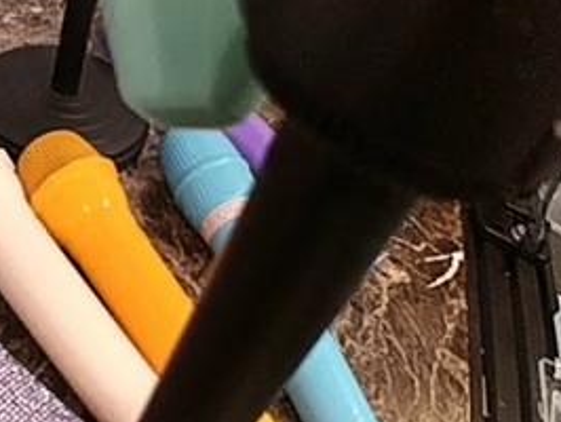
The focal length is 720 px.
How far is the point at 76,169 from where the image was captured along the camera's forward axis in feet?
1.100

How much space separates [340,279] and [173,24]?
0.025 meters

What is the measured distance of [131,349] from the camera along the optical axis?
30.3 centimetres

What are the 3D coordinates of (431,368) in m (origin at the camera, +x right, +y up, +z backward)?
(0.090, -0.090, -0.413)

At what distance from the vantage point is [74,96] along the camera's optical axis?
1.347 feet

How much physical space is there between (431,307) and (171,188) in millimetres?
179

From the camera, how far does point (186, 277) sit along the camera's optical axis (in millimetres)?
380

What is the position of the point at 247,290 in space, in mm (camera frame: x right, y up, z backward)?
(-3, -7, -64)

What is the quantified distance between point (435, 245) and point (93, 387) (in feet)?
0.925

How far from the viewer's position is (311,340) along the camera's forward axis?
68 mm

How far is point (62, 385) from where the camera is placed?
306 mm

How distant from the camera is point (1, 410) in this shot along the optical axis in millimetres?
247

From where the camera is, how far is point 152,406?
0.262 feet

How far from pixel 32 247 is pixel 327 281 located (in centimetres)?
27.1

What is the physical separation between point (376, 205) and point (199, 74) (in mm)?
18

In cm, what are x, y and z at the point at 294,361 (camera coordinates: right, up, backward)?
(0.1, -1.5, -7.0)

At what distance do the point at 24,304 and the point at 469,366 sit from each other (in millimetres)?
268

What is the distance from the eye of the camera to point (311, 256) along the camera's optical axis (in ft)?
0.194
